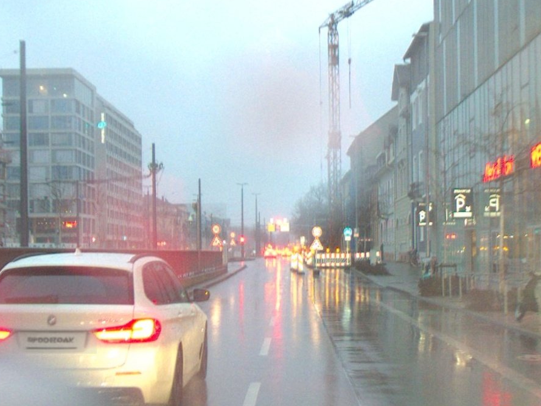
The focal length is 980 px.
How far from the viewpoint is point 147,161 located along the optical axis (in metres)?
7.33

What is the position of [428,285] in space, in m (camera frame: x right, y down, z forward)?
(5.86, 2.93, 36.29)

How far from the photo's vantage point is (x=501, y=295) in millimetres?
26323

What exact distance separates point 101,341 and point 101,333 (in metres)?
0.06

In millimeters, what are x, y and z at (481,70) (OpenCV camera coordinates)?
(10339, -6197, 48506)

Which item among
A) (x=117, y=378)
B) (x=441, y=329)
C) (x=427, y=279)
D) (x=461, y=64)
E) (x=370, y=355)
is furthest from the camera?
(x=370, y=355)

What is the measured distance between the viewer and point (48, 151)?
723 cm

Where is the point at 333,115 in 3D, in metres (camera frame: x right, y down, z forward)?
(4.10, -5.35, 63.98)

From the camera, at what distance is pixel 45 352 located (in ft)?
23.6

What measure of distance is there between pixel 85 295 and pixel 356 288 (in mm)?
71004

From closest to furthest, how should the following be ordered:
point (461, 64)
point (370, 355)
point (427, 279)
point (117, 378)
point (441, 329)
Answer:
point (117, 378) → point (441, 329) → point (427, 279) → point (461, 64) → point (370, 355)

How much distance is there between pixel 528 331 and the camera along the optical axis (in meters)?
20.2

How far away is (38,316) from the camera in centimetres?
718

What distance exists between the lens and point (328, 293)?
7763 centimetres

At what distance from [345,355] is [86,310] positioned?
6653cm

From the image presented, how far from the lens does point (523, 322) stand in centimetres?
2257

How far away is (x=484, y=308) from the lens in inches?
1030

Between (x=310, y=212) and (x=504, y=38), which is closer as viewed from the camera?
(x=504, y=38)

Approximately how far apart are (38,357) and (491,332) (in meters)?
20.6

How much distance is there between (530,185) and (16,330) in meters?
21.4

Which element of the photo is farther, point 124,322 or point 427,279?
point 427,279

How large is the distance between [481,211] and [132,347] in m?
43.5

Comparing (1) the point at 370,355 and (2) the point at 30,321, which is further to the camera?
(1) the point at 370,355
